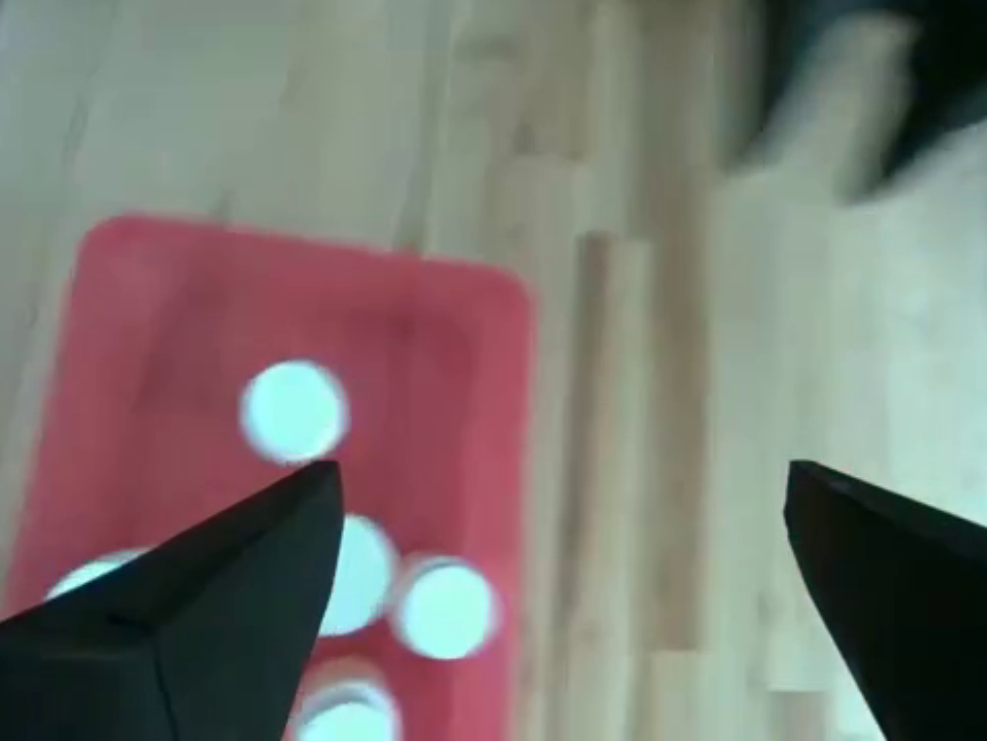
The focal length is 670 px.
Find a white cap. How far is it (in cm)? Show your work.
Position in the image: (290, 402)
Opposite edges: (244, 428), (343, 395)
Size in pixels = sqrt((343 - 244)^2 + (428 - 395)^2) = 104 px
Physical size: about 3.9 cm
Distance from the camera = focal length * physical size / size in pixels = 670 * 3.9 / 104 = 25.1 cm
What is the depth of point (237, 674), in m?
0.072
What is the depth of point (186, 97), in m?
0.344
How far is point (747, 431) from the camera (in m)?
0.389
